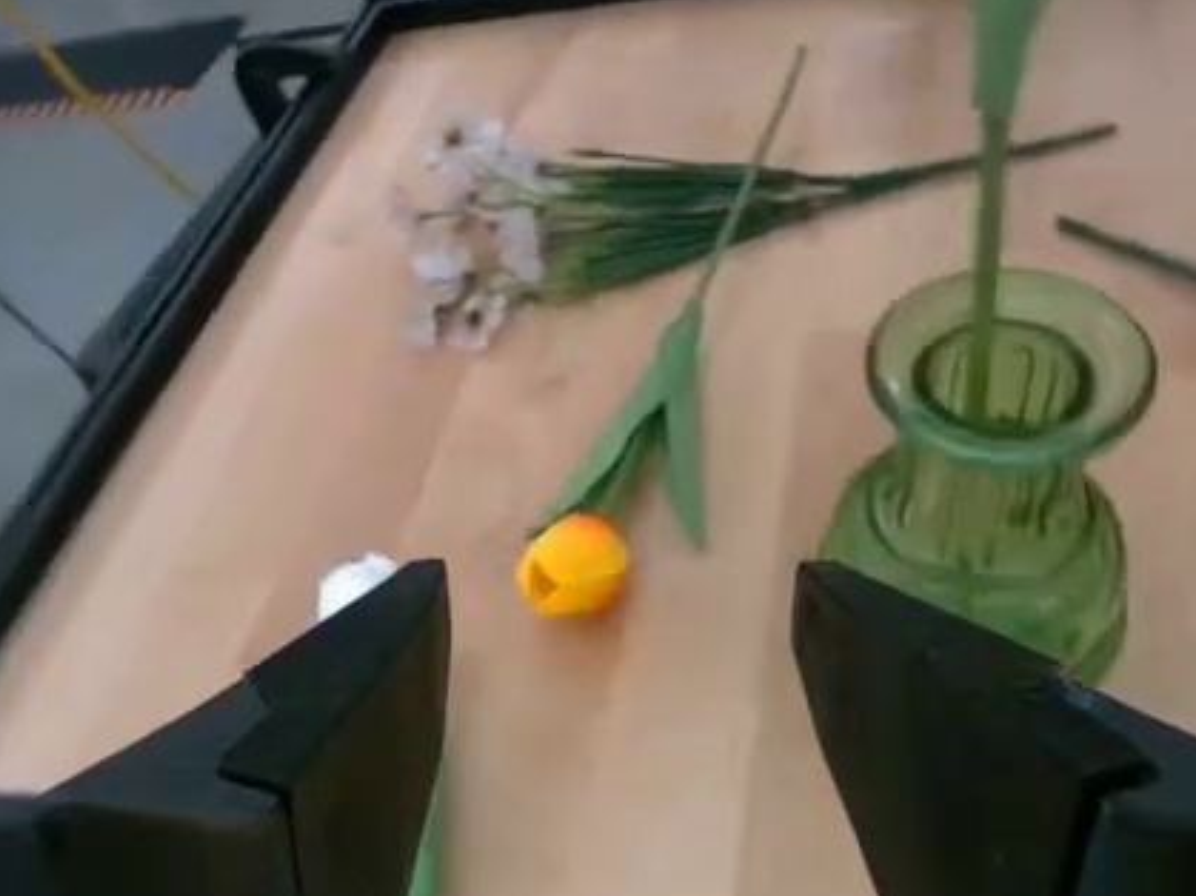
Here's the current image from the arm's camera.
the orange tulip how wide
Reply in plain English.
The orange tulip: about 3.7cm.
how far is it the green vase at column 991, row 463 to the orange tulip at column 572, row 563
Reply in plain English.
approx 14.3cm
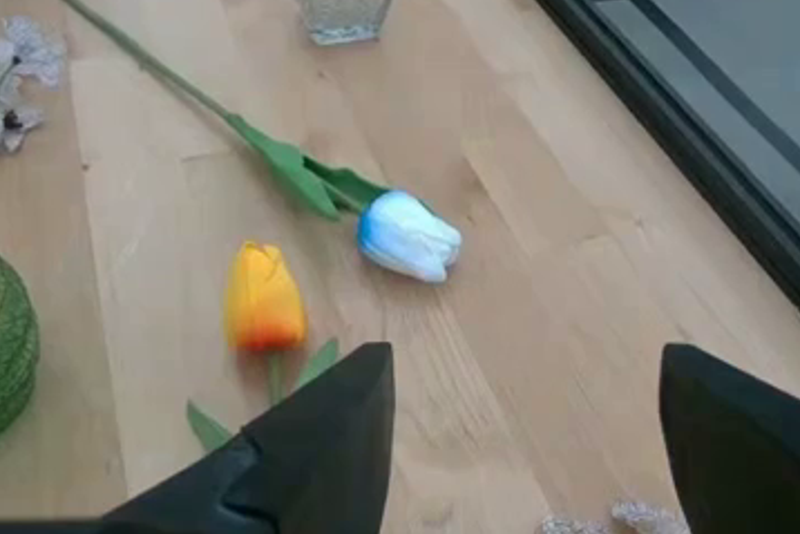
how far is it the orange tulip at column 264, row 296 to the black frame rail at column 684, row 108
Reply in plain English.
approx 25.9cm
